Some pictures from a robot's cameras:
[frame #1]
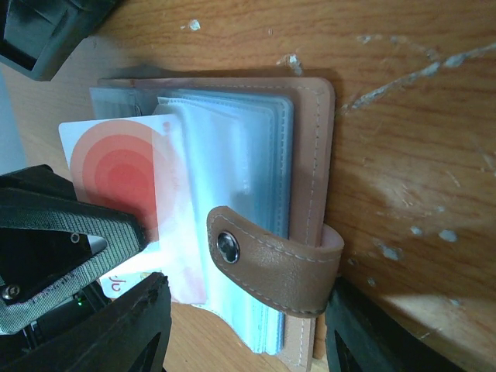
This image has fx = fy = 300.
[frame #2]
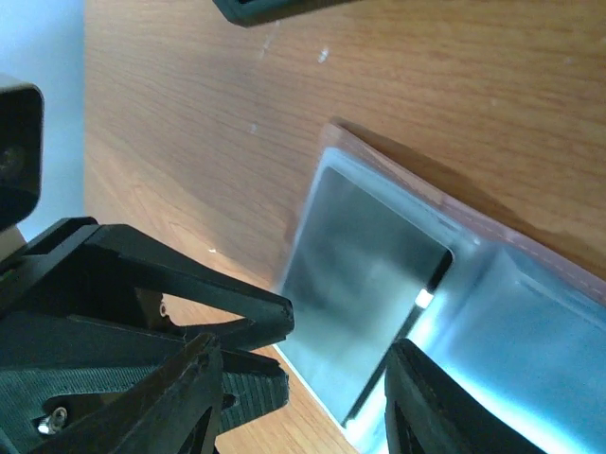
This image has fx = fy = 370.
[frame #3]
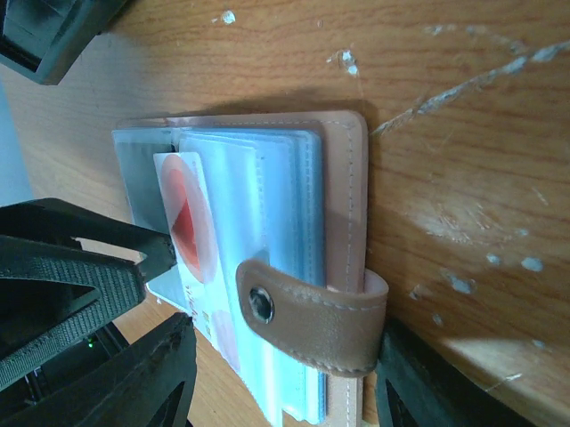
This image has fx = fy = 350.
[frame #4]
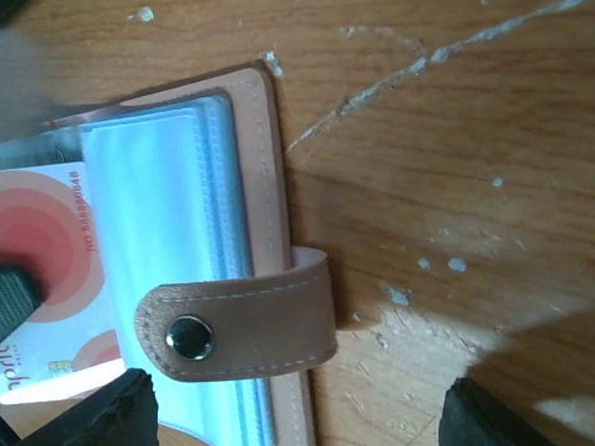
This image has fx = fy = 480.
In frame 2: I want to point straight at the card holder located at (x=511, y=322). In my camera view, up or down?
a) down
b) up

b

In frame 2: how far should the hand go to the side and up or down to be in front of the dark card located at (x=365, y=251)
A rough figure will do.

right by 2 cm; up by 1 cm

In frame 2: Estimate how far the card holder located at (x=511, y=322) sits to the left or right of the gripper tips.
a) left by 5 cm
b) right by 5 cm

b

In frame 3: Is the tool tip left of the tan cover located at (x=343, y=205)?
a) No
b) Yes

b

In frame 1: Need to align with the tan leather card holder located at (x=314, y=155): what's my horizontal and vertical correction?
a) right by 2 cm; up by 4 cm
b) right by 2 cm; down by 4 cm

a

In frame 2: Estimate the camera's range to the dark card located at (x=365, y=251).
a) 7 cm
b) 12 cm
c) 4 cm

b

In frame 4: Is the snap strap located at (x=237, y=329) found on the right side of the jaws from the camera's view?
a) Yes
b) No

b

